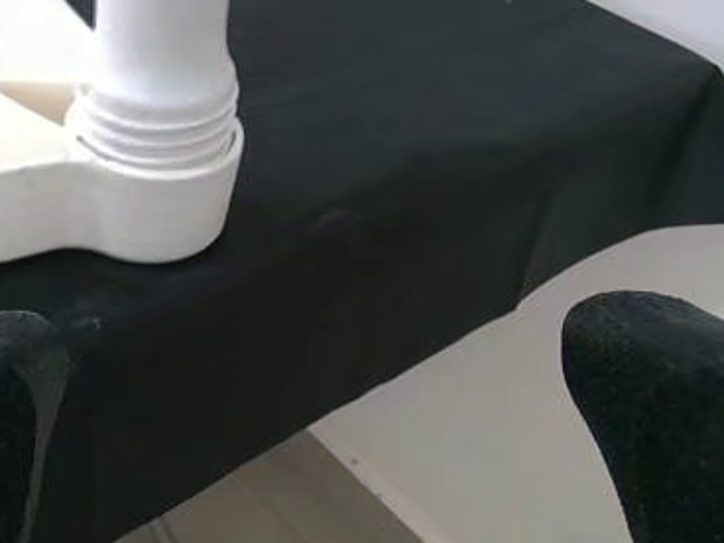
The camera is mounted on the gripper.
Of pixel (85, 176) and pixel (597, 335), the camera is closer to pixel (597, 335).
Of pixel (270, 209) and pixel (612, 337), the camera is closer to pixel (612, 337).
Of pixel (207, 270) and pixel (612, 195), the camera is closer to pixel (207, 270).
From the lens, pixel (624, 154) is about 52.6 centimeters away.
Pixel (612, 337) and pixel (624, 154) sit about 45.8 centimeters from each other.
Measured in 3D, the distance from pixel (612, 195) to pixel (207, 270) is 33.1 centimeters.
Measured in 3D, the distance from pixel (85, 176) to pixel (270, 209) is 9.3 centimeters.
